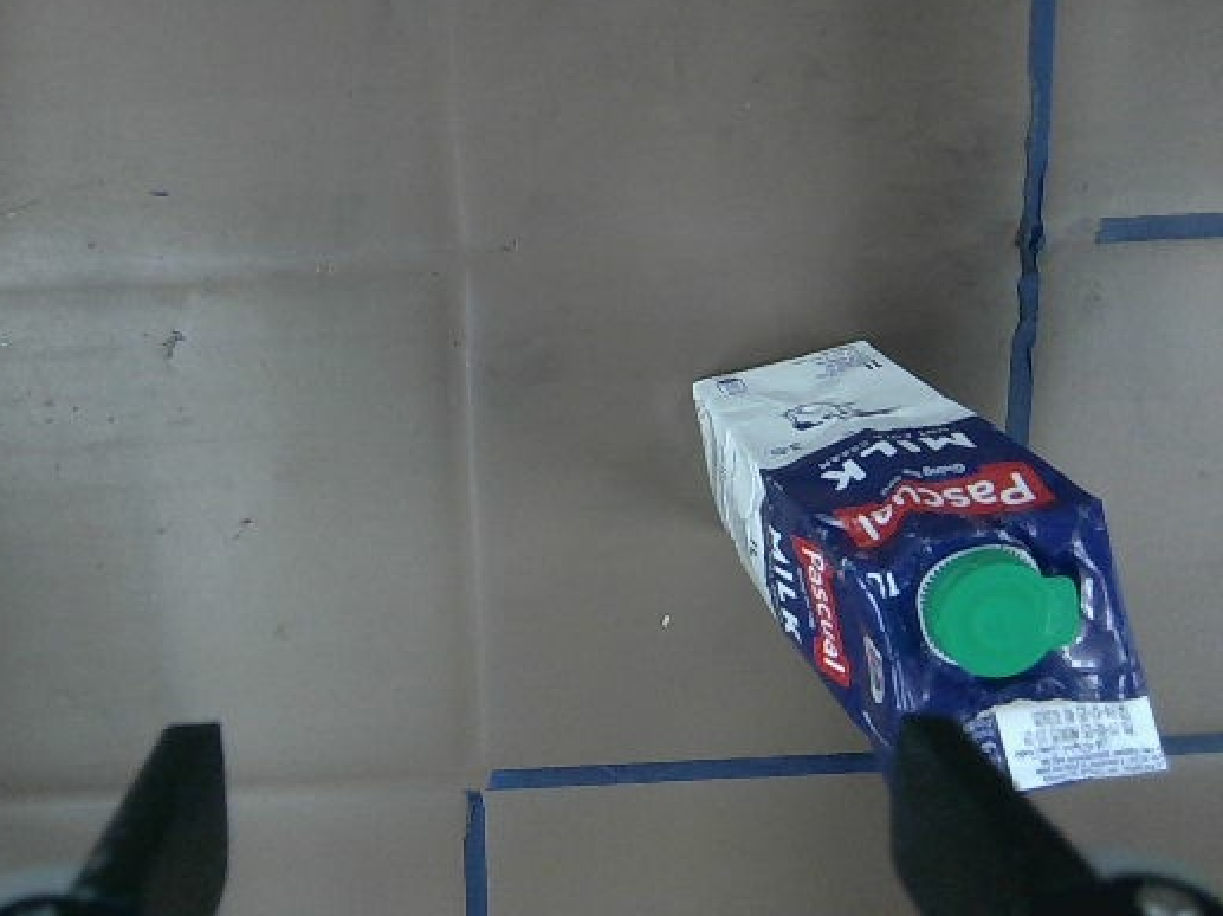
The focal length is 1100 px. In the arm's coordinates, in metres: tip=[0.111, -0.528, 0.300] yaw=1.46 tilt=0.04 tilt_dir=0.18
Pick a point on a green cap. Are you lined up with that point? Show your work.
Green cap: pixel (989, 609)
Where the gripper would land: (493, 379)
Gap right in the picture ~ 0.118 m
Gap up in the picture ~ -0.027 m
Picture right, in the arm's axes = (cos(yaw), sin(yaw)) = (cos(1.46), sin(1.46)) = (0.111, 0.994)
Picture up, in the arm's axes = (-sin(yaw), cos(yaw)) = (-0.994, 0.111)
Move = gap right * picture right + gap up * picture up = 0.118 * (0.111, 0.994) + (-0.027) * (-0.994, 0.111) = (0.040, 0.114) m
New position = tip + move = (0.111, -0.528) + (0.040, 0.114) = (0.151, -0.414) m
Length of the move = sqrt(0.040**2 + 0.114**2) = 0.121 m
Lined up (within 0.02 m)? 0.121 >= 0.02, so no
